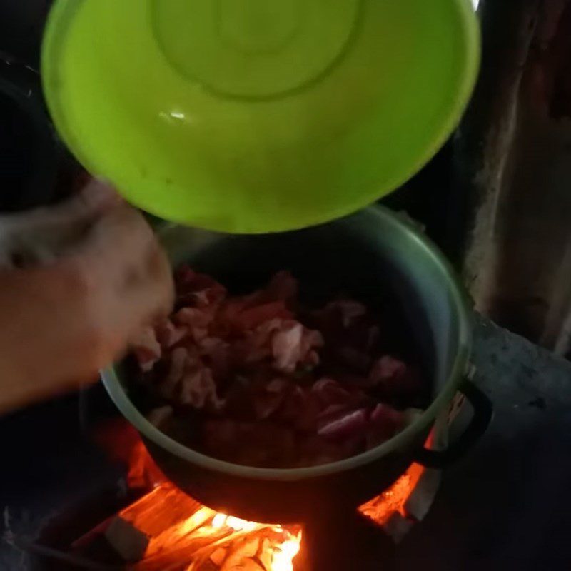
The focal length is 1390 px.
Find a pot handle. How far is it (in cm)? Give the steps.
Location: (466, 435)
Edges: (434, 467), (487, 397)
Size in the image = √((487 − 434)² + (467 − 397)²) = 88 px
Actual size ≈ 6.5 cm
Depth = focal length × actual size ÷ size in the image = 1390 × 6.5 ÷ 88 = 102.7 cm
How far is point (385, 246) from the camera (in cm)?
110.9
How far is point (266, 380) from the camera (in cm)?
110.4
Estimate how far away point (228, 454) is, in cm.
104.4
